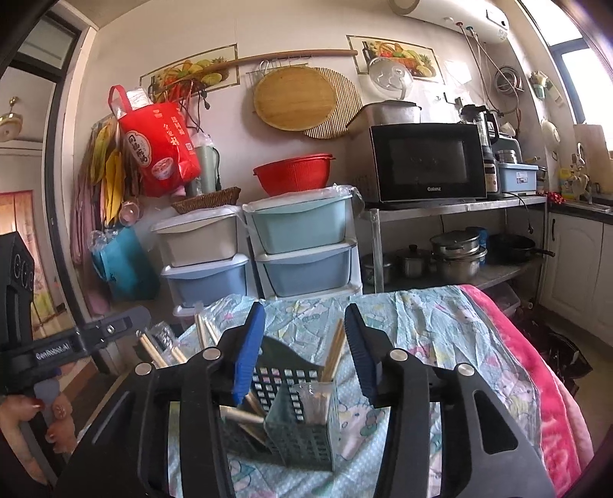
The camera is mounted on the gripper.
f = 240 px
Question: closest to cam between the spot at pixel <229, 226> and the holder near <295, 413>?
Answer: The holder near <295, 413>.

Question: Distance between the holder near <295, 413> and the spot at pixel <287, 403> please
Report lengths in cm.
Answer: Roughly 2.1 centimetres.

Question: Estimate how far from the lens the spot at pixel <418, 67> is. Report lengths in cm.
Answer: Roughly 93.1 centimetres.

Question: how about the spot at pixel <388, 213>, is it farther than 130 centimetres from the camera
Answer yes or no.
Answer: No.

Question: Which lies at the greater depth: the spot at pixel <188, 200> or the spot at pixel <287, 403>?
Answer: The spot at pixel <188, 200>.

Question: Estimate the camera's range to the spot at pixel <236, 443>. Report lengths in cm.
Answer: Roughly 21.0 centimetres.

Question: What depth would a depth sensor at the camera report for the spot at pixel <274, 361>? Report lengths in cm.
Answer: Roughly 24.3 centimetres.

